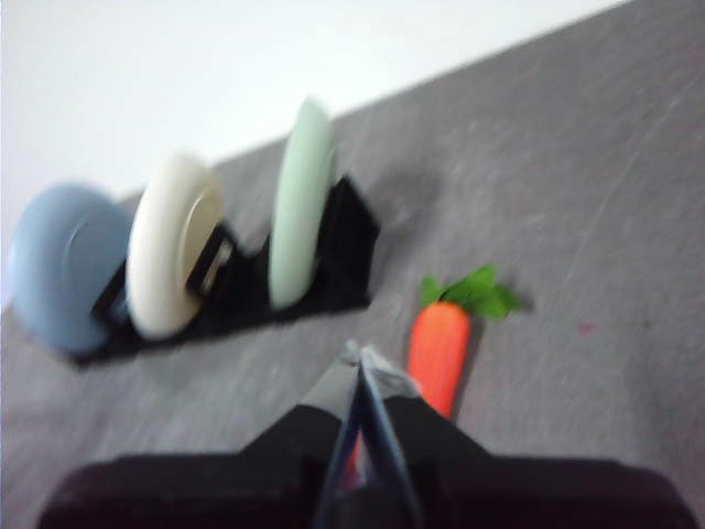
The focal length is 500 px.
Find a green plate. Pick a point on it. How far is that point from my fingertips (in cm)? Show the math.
Where the fingertips would meet: pixel (360, 358), depth ≈ 13.4 cm
Green plate: pixel (300, 205), depth ≈ 37.4 cm
Forward = object depth - fingertip depth = 37.4 - 13.4 = 24.0 cm
Right of the fingertips ≈ -4.6 cm
Down from the fingertips ≈ -6.9 cm
Distance = √(forward² + right² + down²) = √(24.0² + (-4.6)² + (-6.9)²) = 25.4 cm
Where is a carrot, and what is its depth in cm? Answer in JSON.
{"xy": [441, 342], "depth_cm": 35.4}
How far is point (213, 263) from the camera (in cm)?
55.3
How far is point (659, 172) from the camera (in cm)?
41.7
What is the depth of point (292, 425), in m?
0.089
